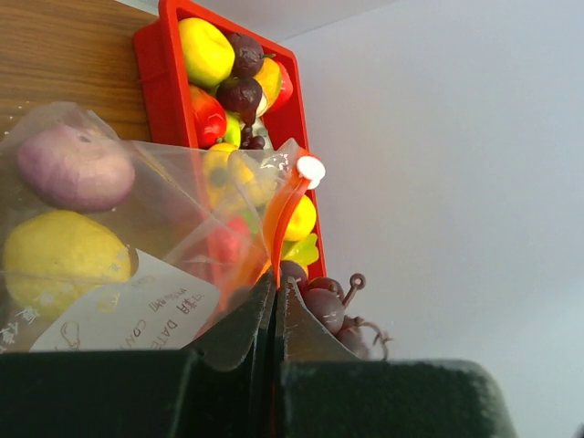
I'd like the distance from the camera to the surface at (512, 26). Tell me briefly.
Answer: Close to 20.6 inches.
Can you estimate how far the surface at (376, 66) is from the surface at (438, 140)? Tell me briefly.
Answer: Around 6.6 inches, point to point.
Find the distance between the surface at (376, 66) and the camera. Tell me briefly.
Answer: That's 24.4 inches.
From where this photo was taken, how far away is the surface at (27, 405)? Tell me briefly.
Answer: Approximately 1.2 inches.
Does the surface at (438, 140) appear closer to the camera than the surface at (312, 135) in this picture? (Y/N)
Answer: Y
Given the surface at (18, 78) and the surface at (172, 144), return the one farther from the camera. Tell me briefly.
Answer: My answer is the surface at (172, 144).
